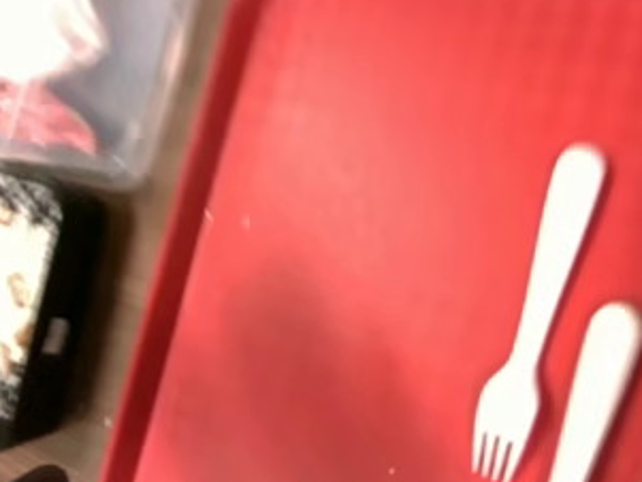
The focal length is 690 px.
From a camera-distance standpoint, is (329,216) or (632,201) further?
(329,216)

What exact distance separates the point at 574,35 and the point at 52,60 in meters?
0.331

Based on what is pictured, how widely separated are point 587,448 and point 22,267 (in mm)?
389

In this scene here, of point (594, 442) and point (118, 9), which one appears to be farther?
point (118, 9)

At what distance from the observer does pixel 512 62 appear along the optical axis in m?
0.330

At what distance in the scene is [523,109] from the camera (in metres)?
0.324

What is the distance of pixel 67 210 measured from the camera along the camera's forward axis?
1.428ft

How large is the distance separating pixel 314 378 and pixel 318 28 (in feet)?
0.635

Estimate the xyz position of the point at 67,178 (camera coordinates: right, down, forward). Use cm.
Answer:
(-16.9, -4.2, 48.0)

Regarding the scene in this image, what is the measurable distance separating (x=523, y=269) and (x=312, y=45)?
175mm

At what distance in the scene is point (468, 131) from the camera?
1.110ft

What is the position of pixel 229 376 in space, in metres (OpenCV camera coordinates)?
(-0.051, 0.077, 0.398)

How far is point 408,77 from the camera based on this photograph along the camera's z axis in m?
0.359

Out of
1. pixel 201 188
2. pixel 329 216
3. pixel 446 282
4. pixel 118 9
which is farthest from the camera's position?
pixel 118 9

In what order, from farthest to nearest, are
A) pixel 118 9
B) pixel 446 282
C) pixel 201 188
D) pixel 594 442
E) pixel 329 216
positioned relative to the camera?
pixel 118 9 → pixel 201 188 → pixel 329 216 → pixel 446 282 → pixel 594 442

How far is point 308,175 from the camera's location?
384mm

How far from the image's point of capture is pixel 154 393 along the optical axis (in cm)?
42.4

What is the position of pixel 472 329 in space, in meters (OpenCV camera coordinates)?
(0.073, 0.042, 0.326)

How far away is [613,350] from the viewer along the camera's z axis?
285 millimetres

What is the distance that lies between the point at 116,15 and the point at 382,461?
1.095 ft

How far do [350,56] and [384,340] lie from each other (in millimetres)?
154

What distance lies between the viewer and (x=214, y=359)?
404 millimetres

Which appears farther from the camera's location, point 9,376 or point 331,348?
point 9,376
